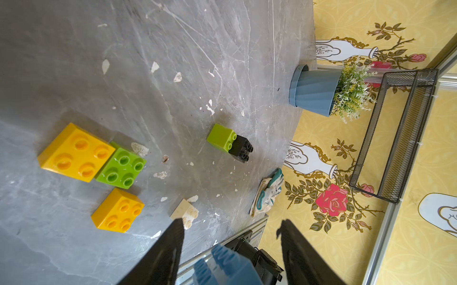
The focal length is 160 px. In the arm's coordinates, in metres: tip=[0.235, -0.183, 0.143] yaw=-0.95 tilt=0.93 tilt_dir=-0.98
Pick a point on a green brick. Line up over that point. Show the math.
Green brick: at (122, 167)
Going straight down, the gripper lands at: (134, 158)
Gap right in the image ~ -0.012 m
Gap up in the image ~ -0.004 m
Image right, in the arm's axes = (cos(yaw), sin(yaw)) = (cos(-0.95), sin(-0.95)) = (0.582, -0.813)
Image up, in the arm's axes = (-sin(yaw), cos(yaw)) = (0.813, 0.582)
Move = gap right * image right + gap up * image up = -0.012 * (0.582, -0.813) + (-0.004) * (0.813, 0.582) = (-0.010, 0.007) m
New position = tip + move = (0.235, -0.183) + (-0.010, 0.007) = (0.225, -0.176) m
Length of the move = sqrt((-0.010)**2 + 0.007**2) = 0.012 m
Lined up to begin with (within 0.02 m)? 0.012 < 0.02, so yes
